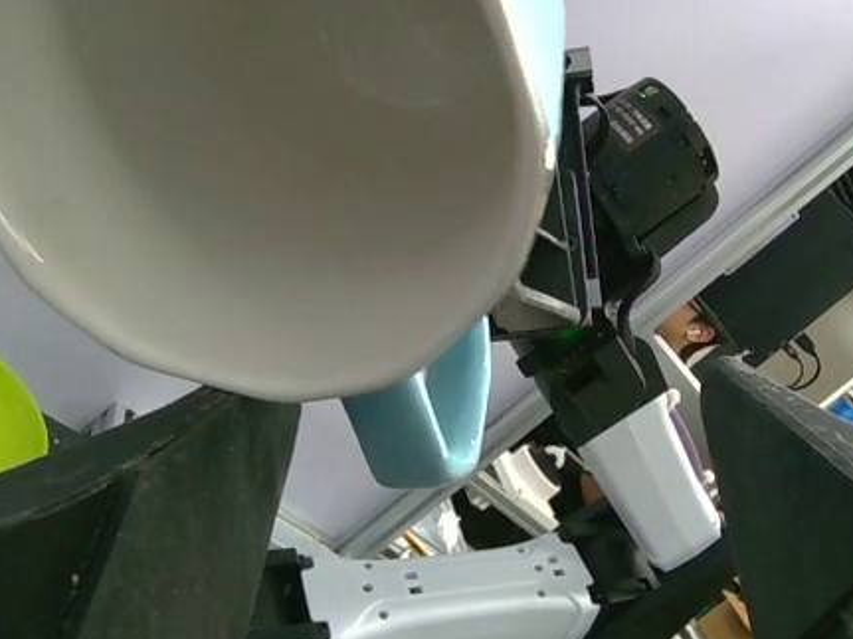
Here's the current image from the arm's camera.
Question: How much further along its pointing direction must the tool tip go to reach the level of the mug at [236, 38]?
Answer: 0.027 metres

Question: How far to the left or right of where the gripper is pointing is the mug at [236, 38]?
Answer: 0.042 metres left

